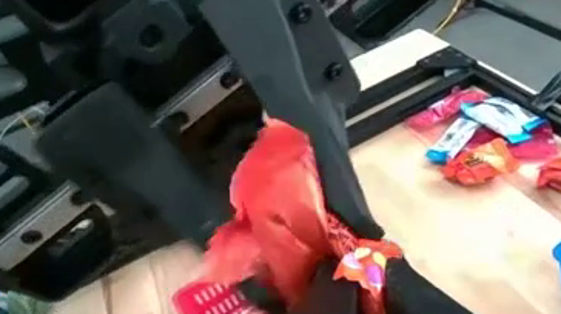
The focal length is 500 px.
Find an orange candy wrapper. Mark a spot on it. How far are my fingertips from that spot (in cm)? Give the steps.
Where the fingertips would meet: at (375, 281), depth ≈ 10.9 cm
Orange candy wrapper: at (489, 159), depth ≈ 55.3 cm
Forward = object depth - fingertip depth = 55.3 - 10.9 = 44.4 cm
Right of the fingertips ≈ 16.9 cm
Down from the fingertips ≈ -5.9 cm
Straight-line distance = sqrt(forward^2 + right^2 + down^2) = sqrt(44.4^2 + 16.9^2 + (-5.9)^2) = 47.9 cm
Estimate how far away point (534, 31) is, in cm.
230.7
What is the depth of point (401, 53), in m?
0.773
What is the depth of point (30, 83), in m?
0.862
